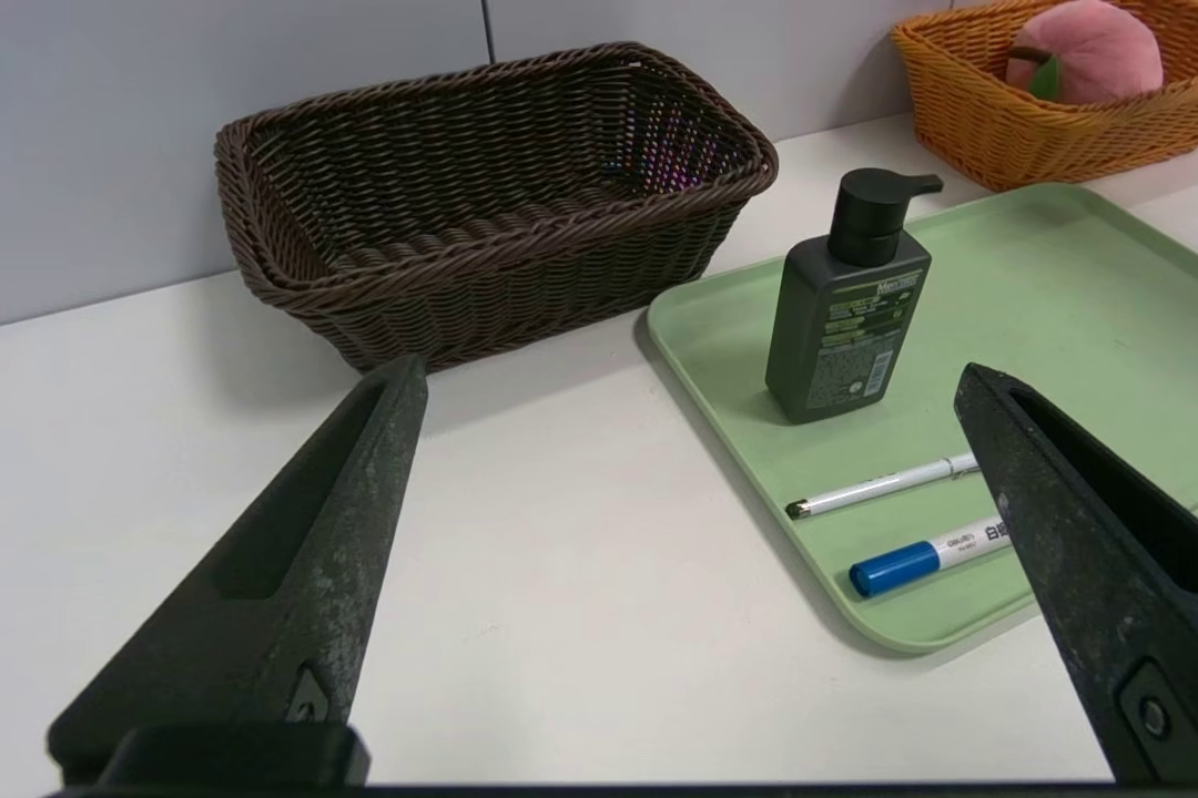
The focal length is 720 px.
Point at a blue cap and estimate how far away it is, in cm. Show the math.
Location: (900, 566)
Opposite edges: (852, 583), (936, 555)
Span in the image = √((936 - 852)² + (583 - 555)²) = 89 px
Real span ≈ 4.1 cm
Depth = focal length · real span / span in the image = 720 · 4.1 / 89 = 33.2 cm
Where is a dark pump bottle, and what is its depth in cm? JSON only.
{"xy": [855, 269], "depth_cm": 32.8}
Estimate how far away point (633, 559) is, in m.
0.34
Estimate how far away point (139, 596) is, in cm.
33.2
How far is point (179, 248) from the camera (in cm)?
47.7
